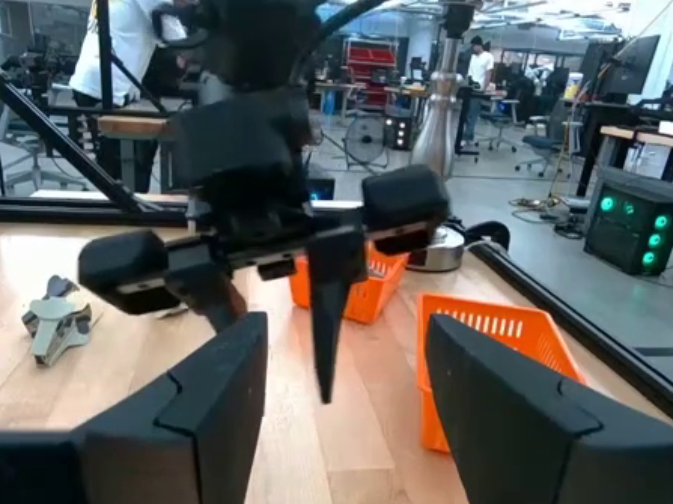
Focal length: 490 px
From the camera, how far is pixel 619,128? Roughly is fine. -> Approximately 326 cm.
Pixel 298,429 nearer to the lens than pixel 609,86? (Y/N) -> Y.
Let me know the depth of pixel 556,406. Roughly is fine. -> Approximately 7 cm.
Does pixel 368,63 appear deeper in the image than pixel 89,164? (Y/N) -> Y.
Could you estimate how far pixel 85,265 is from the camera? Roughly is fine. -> Approximately 23 cm.
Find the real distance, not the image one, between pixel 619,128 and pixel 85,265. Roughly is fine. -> Approximately 368 cm.
